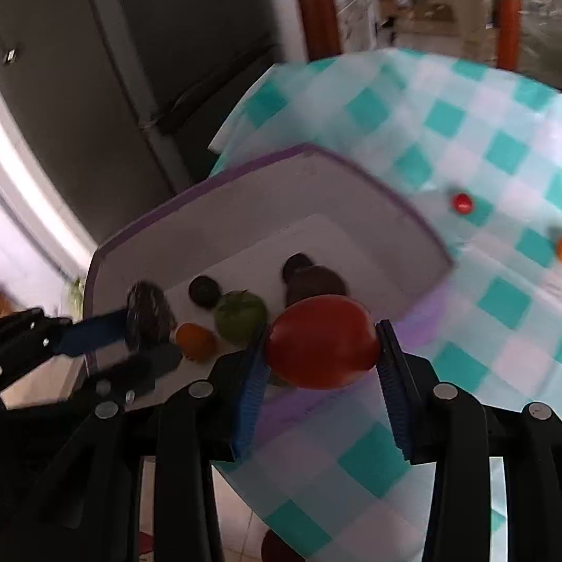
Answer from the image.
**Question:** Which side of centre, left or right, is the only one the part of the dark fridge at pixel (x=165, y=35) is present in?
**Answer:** left

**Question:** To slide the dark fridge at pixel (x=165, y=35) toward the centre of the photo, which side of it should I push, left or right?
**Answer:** left

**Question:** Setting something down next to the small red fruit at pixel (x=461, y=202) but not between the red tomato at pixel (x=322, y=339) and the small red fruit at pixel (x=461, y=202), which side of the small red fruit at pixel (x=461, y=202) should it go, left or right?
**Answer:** right

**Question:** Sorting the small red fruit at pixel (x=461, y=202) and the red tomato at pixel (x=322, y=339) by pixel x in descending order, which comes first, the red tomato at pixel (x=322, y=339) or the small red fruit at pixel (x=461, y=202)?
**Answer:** the small red fruit

